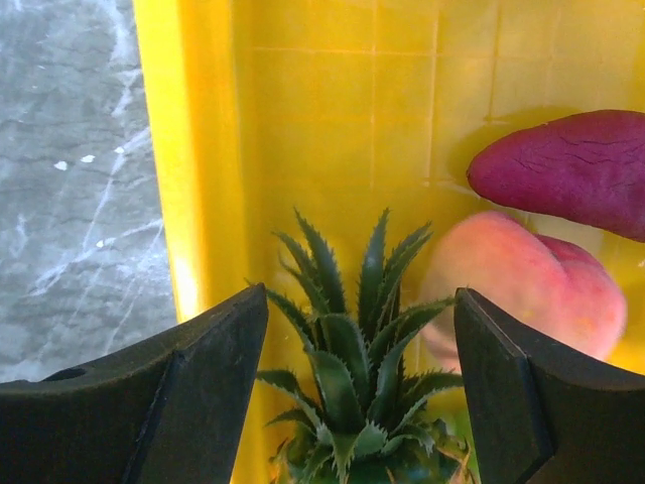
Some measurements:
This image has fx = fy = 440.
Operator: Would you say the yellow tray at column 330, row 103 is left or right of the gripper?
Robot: Left
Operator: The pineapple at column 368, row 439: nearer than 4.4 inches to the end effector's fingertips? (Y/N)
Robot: Y
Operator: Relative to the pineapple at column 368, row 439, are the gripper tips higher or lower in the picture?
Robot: Higher
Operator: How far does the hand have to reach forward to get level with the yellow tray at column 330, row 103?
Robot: ~8.1 centimeters
